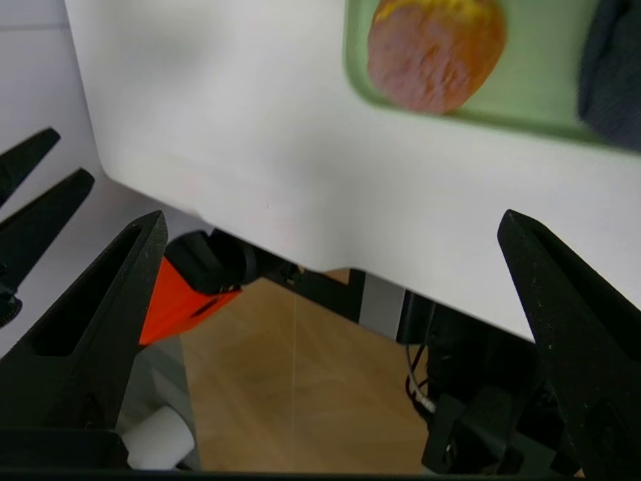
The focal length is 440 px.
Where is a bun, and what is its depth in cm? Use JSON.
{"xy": [436, 51], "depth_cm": 22.3}
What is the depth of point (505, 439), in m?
0.350
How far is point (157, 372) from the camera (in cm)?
255.6
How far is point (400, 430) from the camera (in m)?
1.461
